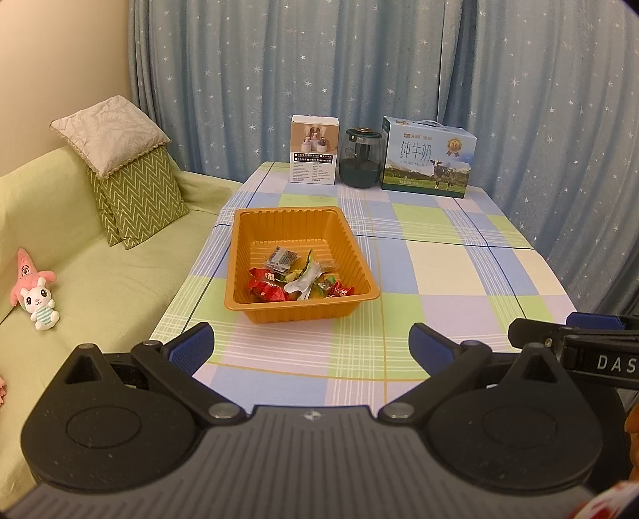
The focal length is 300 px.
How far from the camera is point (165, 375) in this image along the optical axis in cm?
7.0

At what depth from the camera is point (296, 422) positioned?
56 millimetres

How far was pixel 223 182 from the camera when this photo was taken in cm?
130.9

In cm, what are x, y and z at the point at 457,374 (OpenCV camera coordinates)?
(4.0, 3.4, 7.2)

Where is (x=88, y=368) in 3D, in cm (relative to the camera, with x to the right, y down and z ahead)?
(-7.3, 3.8, 7.2)

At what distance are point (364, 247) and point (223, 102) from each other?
1.071 metres

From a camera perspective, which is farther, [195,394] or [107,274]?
[107,274]

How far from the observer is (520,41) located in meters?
0.630

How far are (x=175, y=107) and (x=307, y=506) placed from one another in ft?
5.376

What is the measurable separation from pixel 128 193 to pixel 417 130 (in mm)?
1118

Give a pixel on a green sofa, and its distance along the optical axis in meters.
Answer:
(99, 279), 0.934 meters

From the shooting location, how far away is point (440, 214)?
74.7 centimetres

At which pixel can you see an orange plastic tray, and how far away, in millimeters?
[294,222], 603 millimeters

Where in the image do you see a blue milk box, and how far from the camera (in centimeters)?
(430, 158), 79.2 centimeters

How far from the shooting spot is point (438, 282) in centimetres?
53.0

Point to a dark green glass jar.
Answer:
(361, 158)

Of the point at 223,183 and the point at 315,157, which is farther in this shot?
the point at 223,183

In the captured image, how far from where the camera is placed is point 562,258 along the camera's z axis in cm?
101.7

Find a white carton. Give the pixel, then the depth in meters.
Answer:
[315, 149], 0.806 meters

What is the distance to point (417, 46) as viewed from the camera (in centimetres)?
75.0

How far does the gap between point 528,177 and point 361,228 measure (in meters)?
0.771
